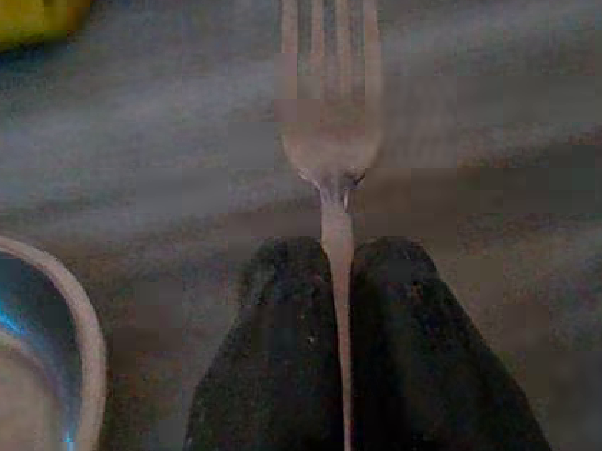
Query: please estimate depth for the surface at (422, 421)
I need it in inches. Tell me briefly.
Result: 2.4 inches from the camera.
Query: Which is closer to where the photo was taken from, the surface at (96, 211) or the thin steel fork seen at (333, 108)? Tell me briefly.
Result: Closer: the thin steel fork seen at (333, 108)
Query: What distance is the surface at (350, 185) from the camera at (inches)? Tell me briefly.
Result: Looks like 4.9 inches.
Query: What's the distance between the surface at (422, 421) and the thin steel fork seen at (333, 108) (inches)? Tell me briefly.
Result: About 3.5 inches, straight-line.
